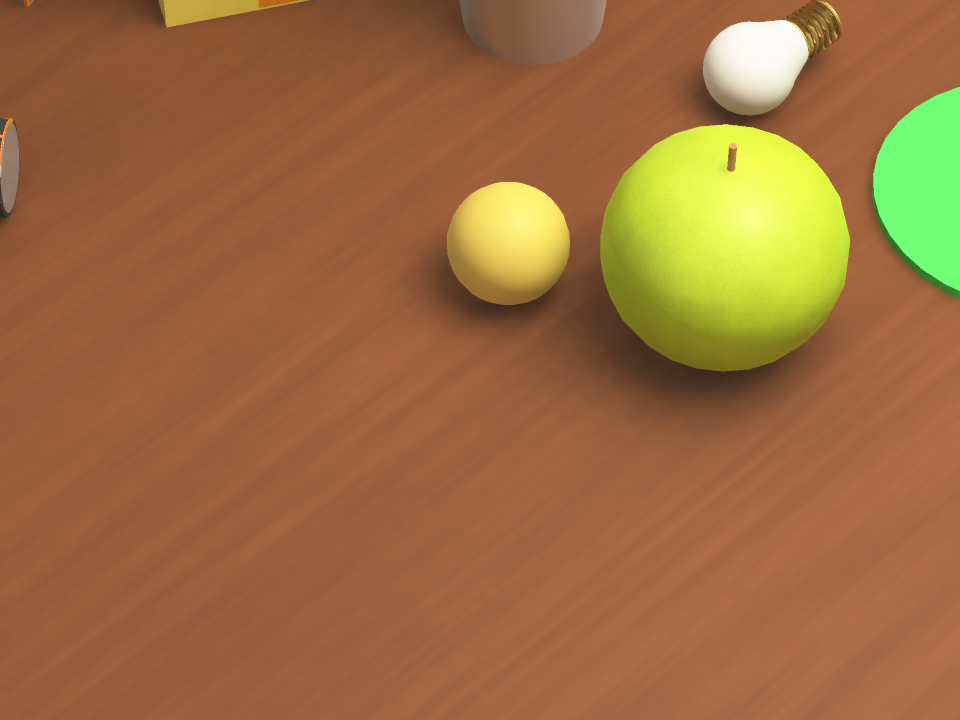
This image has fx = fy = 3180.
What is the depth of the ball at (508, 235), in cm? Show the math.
Actual span ≈ 3.9 cm
Edge pixels: (508, 182), (508, 304)
Span in pixels = 304 - 182 = 122 px
Depth = focal length × actual span / span in pixels = 3180 × 3.9 / 122 = 101.7 cm
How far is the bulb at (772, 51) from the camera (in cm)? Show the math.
Actual span ≈ 2.6 cm
Edge pixels: (763, 22), (786, 96)
Span in pixels = √((786 - 763)² + (96 - 22)²) = 77 px
Depth = focal length × actual span / span in pixels = 3180 × 2.6 / 77 = 107.4 cm
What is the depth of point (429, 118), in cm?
109.0
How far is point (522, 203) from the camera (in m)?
1.011
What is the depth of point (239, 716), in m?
0.934
